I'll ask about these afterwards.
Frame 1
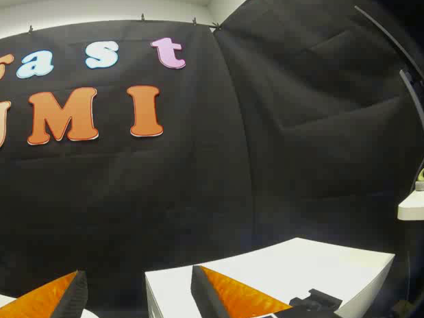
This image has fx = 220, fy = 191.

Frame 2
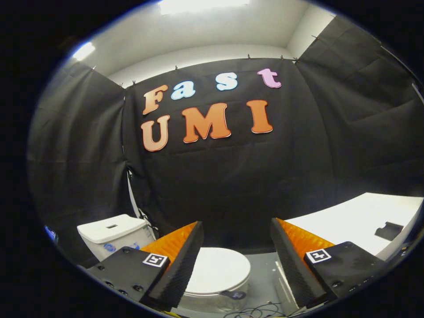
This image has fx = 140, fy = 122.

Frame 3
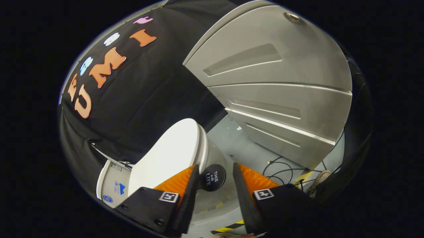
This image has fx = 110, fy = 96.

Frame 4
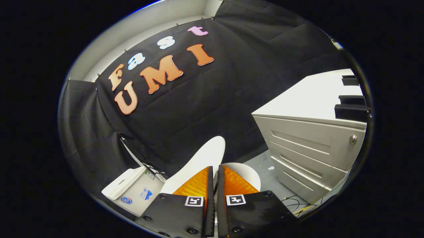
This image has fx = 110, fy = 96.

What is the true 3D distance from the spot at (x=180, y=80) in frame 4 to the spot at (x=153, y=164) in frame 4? 1197mm
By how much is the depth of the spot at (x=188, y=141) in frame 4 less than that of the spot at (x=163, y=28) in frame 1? 280mm
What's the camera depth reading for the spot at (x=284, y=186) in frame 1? 1171mm
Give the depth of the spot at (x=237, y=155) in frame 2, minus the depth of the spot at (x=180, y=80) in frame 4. 218mm
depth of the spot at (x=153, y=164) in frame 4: 1154mm
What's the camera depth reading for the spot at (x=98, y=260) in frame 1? 988mm
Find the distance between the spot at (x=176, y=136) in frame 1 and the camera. 1197mm
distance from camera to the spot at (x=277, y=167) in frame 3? 340mm
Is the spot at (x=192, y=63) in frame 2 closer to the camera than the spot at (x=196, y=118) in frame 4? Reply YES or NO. NO
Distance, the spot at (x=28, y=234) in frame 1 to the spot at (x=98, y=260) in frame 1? 444mm
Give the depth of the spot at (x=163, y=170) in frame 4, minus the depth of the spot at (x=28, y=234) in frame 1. 333mm
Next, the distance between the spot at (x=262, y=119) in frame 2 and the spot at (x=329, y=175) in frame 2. 803mm
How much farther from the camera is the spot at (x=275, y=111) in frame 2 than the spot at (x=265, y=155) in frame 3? 637mm
